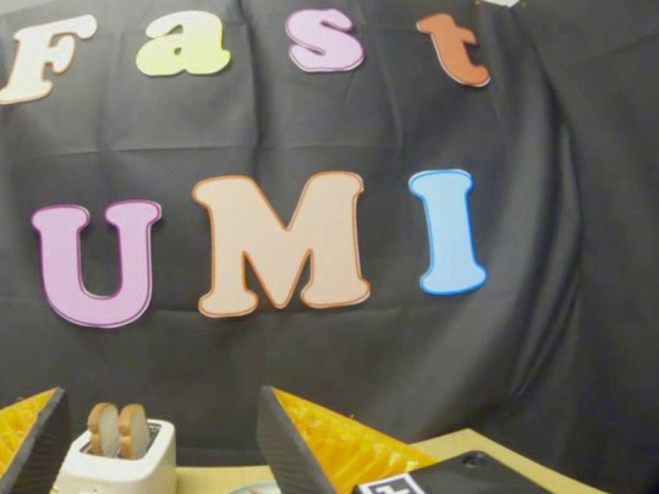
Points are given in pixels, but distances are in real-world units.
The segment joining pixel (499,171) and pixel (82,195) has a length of thirty-nine inches.
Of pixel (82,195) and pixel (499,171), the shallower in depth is pixel (82,195).
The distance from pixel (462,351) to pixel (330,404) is twelve inches.
